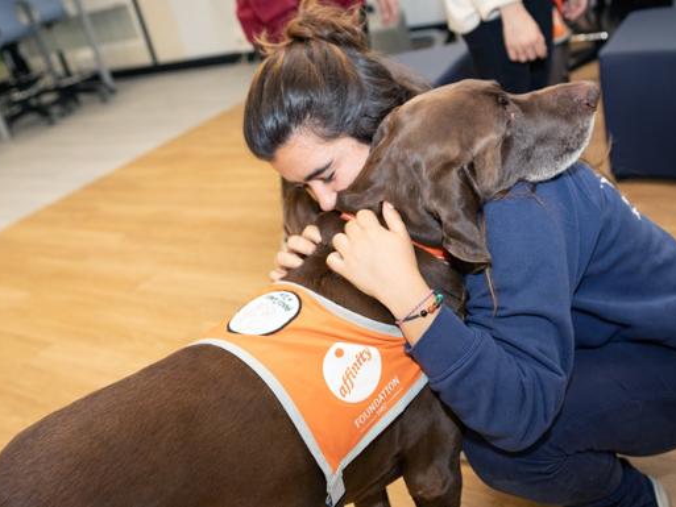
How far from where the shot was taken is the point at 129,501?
98 centimetres

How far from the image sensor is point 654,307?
1247mm

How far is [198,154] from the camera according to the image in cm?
490

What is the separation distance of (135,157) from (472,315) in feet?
15.1

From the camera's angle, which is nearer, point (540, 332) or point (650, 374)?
point (540, 332)

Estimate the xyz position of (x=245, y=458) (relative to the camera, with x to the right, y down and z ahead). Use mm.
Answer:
(-149, 332, 1075)

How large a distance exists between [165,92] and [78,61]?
240cm

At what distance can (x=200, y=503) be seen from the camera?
3.40ft

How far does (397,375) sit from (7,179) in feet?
17.2

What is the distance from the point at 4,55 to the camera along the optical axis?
25.5 feet

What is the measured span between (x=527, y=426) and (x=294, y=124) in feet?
2.48

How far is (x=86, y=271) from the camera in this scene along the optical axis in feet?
11.6

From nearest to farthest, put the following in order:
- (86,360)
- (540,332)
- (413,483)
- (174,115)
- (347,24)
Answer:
(540,332) → (413,483) → (347,24) → (86,360) → (174,115)

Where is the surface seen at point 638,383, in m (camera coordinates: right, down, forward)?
(0.59, 0.26, 1.32)

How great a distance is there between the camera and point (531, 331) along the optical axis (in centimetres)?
109

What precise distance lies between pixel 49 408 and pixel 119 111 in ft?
16.8

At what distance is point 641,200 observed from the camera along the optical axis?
9.43 ft

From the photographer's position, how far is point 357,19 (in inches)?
74.0

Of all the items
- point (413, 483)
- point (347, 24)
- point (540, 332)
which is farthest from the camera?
point (347, 24)

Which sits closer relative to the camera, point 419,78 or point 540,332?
point 540,332

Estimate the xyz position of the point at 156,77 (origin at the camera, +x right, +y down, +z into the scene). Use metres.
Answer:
(-2.29, -2.22, 8.38)

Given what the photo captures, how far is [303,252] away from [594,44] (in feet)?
13.2

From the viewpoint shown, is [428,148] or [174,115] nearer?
[428,148]
